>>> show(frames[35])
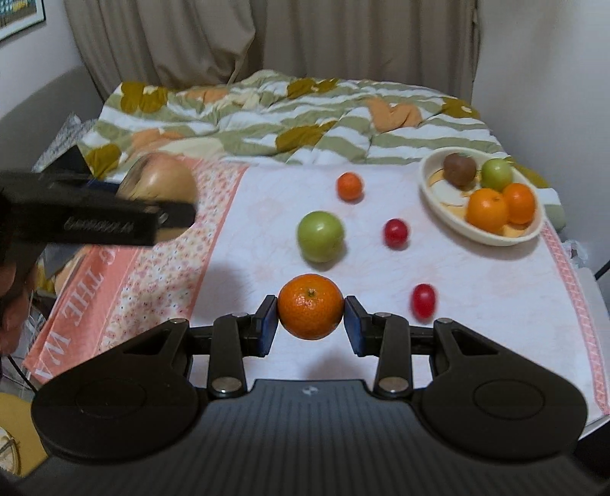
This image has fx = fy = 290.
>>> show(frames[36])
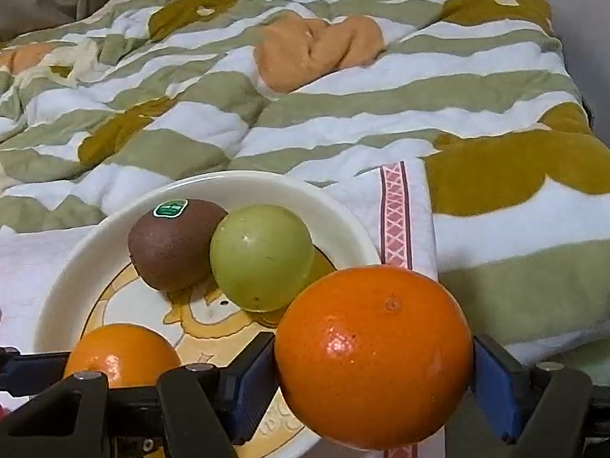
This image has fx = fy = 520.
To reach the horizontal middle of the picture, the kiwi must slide right.
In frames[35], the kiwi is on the right.
